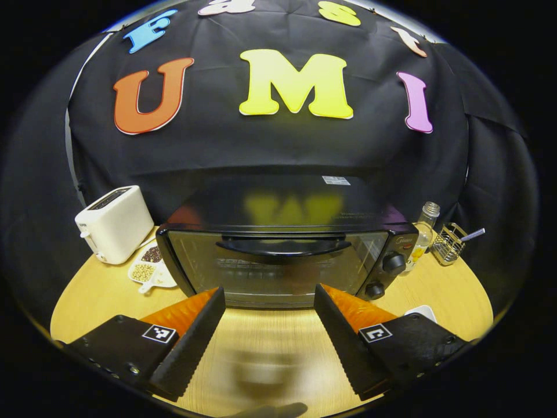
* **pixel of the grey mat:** Not in frame.
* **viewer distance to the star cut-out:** No star cut-out visible.
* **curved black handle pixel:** 282,247
